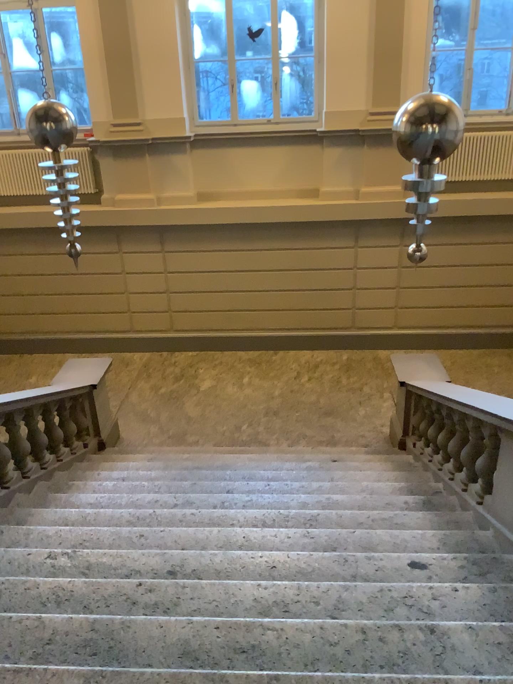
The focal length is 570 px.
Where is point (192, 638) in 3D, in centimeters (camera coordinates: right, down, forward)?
(-25, 119, 221)

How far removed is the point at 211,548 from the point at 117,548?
0.53 m

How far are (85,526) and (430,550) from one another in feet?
6.70

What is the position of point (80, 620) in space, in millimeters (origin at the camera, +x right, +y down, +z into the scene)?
(-721, 1174, 2330)

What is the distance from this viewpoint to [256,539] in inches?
126

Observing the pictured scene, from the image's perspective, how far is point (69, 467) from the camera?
16.0 feet

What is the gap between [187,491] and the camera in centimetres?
422

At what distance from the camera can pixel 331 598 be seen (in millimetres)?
2477

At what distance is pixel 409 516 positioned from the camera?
11.9 feet

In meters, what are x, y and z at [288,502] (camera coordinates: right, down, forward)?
(0.23, 1.17, 3.93)

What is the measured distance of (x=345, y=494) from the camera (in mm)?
4109

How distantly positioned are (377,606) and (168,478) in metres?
2.50

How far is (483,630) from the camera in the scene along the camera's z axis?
2.22 meters

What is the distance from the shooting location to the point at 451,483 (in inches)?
167

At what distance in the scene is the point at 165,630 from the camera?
225 cm

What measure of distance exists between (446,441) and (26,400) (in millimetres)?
3208
